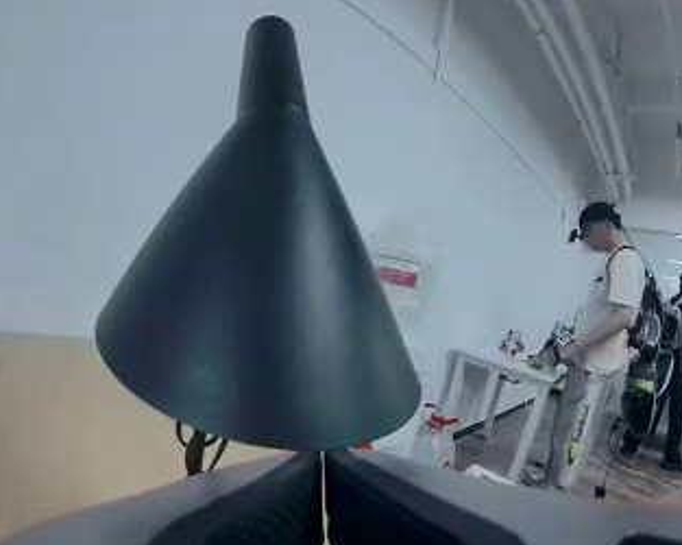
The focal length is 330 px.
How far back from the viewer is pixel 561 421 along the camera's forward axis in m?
1.501

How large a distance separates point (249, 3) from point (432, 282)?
1.199m

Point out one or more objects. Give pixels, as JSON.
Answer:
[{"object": "people", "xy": [604, 341]}]

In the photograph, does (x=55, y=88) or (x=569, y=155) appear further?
(x=569, y=155)

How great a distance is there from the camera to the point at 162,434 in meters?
0.452

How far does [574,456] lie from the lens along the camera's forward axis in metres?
1.369

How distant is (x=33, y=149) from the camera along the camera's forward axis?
1.974ft

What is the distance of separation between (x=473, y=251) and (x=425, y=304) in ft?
2.843

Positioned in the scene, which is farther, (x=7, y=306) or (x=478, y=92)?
(x=478, y=92)

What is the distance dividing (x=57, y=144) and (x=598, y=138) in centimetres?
371.0

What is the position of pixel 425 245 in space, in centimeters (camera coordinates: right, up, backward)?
(32.3, 10.4, -123.1)

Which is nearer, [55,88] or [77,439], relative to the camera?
[77,439]

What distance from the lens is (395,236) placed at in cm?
126.5

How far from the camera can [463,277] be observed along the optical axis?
1916mm

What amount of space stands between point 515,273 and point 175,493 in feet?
9.062

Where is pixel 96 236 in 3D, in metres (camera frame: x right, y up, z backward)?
(-0.651, 0.101, -0.744)

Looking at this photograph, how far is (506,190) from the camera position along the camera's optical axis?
217.2cm

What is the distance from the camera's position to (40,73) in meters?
0.569
